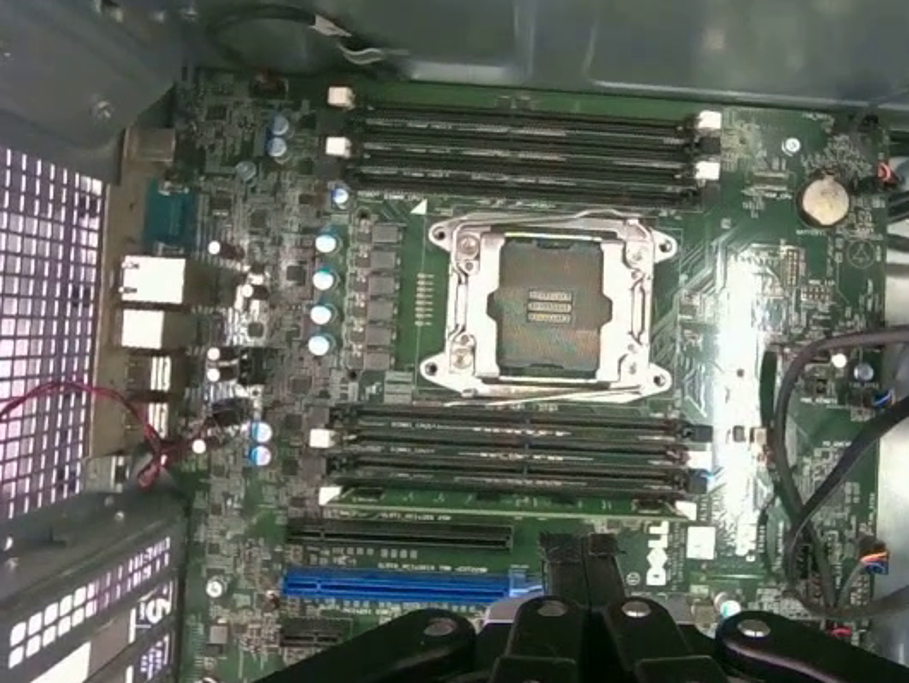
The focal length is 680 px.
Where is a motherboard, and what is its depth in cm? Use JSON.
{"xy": [482, 316], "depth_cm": 27.4}
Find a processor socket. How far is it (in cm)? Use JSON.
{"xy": [551, 292], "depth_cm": 28.1}
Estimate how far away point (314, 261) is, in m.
0.281
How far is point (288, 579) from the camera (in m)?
0.268
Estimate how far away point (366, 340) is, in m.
0.278
